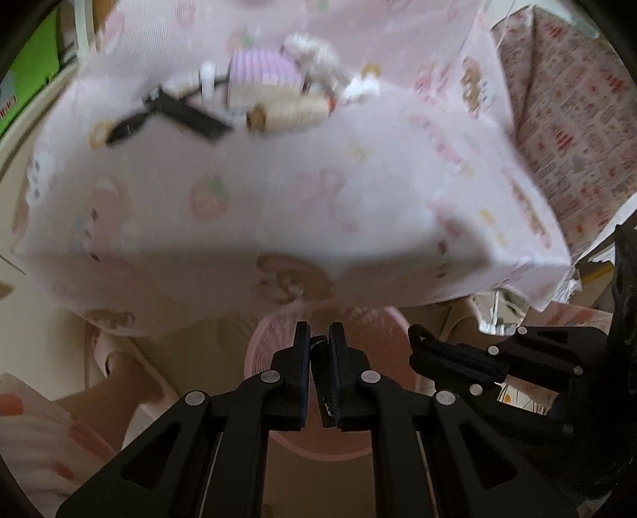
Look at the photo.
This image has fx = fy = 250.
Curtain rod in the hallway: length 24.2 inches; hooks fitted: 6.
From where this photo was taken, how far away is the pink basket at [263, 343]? 318mm.
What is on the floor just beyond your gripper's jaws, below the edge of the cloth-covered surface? A pink basket
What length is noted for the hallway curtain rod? The hallway curtain rod is noted as 24.2 inches long.
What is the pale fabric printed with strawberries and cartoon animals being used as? A tablecloth
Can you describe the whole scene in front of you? My black two-jaw gripper is pointing toward a table covered with a pale pink cartoon-print cloth, with a few small items grouped on top. Under the table's edge there is a round pink container on the floor, and a person's leg and foot are visible at the left. More patterned pink fabric is on the right.
